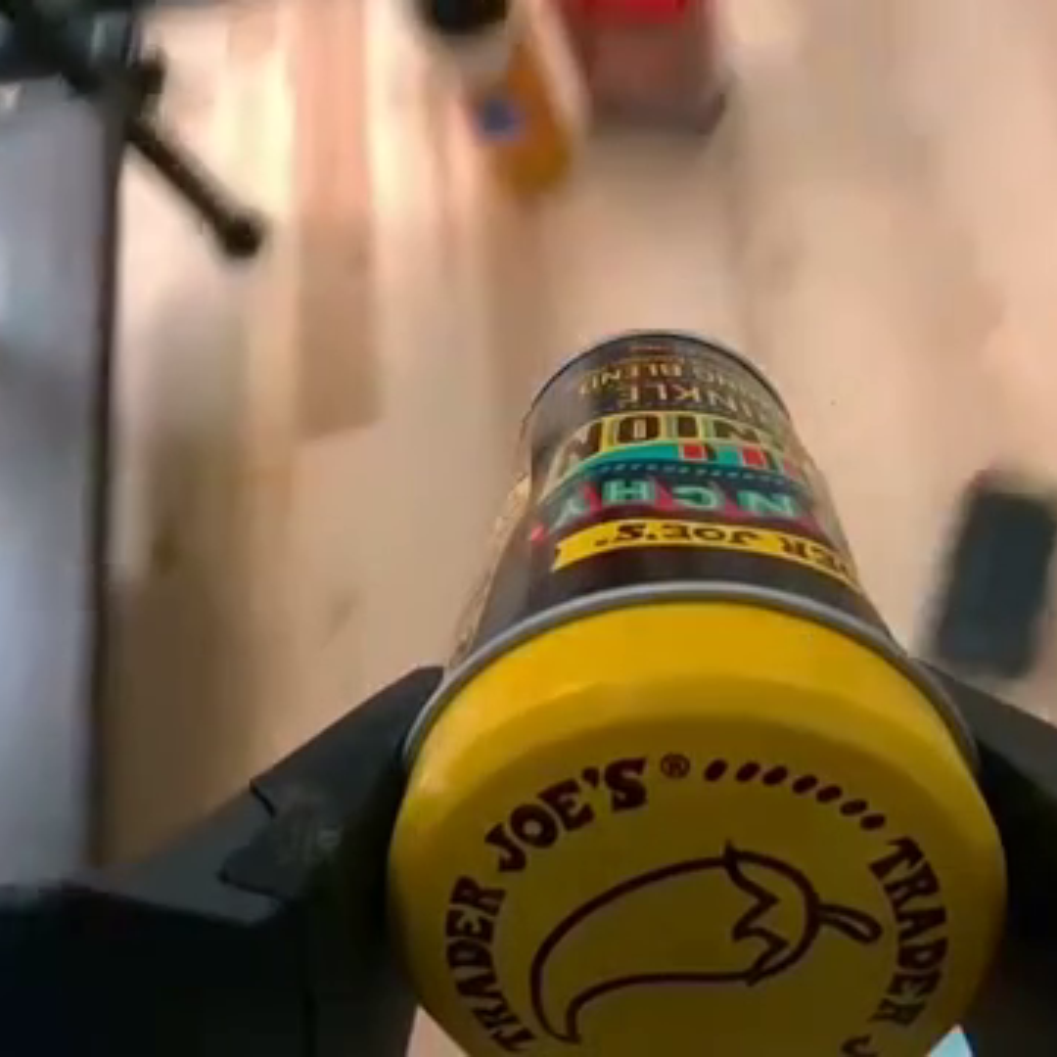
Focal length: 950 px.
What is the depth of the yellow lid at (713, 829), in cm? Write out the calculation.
Physical size ~ 4.3 cm
Endpoints: (397, 829), (993, 829)
Apparent size = 993 - 397 = 596 px
Depth = focal length * physical size / apparent size = 950 * 4.3 / 596 = 6.9 cm
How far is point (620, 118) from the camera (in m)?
0.449
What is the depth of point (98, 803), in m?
0.295
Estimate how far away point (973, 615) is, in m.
0.273
